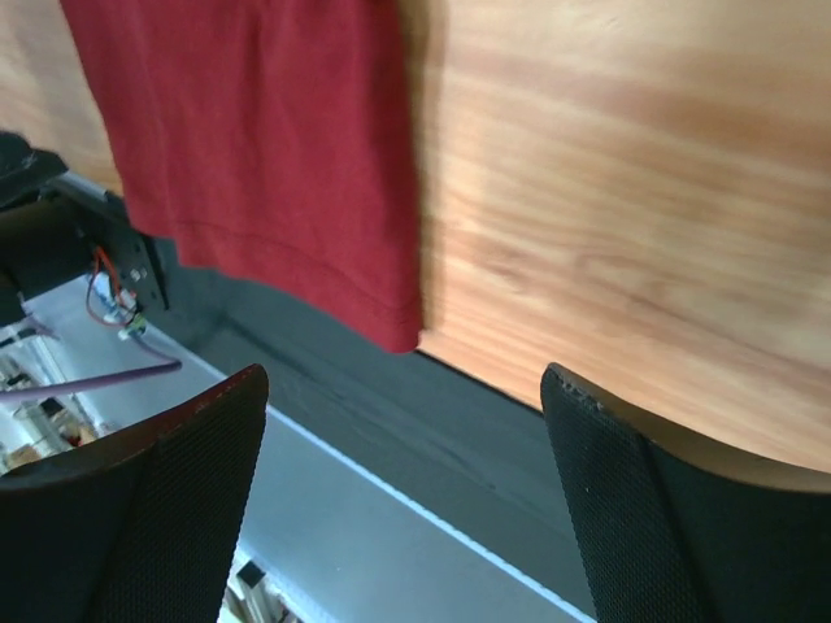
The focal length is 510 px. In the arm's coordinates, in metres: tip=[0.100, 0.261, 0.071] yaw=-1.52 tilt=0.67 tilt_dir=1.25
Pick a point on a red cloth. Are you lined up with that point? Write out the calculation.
Red cloth: pixel (255, 116)
Where the gripper would land if lowered vertically: (501, 286)
Error right in the image ≈ -0.116 m
Error up in the image ≈ 0.046 m
Image right, in the arm's axes = (cos(yaw), sin(yaw)) = (cos(-1.52), sin(-1.52)) = (0.051, -0.999)
Image up, in the arm's axes = (-sin(yaw), cos(yaw)) = (0.999, 0.051)
Move = error right * image right + error up * image up = -0.116 * (0.051, -0.999) + 0.046 * (0.999, 0.051) = (0.040, 0.118) m
Target = tip + move = (0.100, 0.261) + (0.040, 0.118) = (0.140, 0.379) m
Length of the move = sqrt(0.040^2 + 0.118^2) = 0.125 m
Lined up (within 0.02 m)? 0.125 >= 0.02, so no
